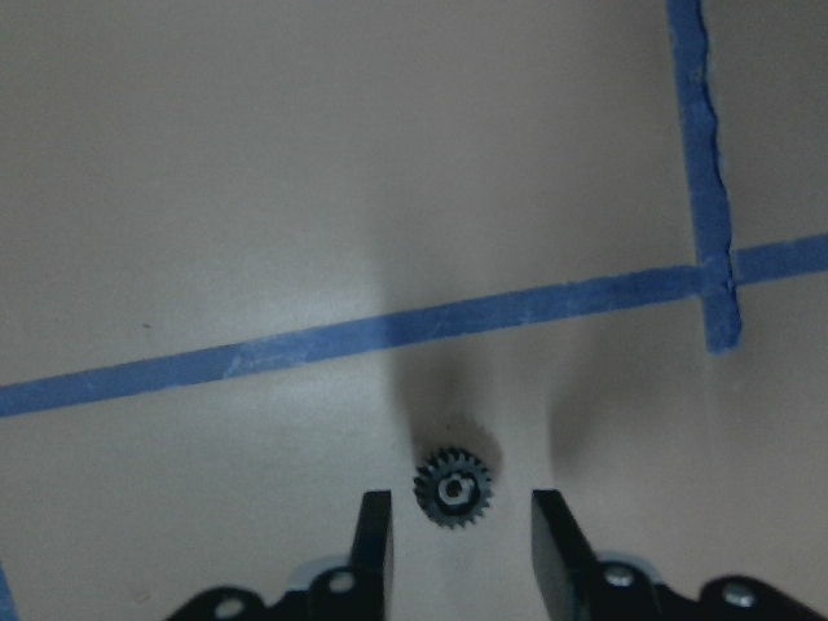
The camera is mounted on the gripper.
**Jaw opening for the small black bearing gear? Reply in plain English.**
My estimate is 0.9 inches.

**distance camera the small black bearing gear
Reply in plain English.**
Depth: 7.0 inches.

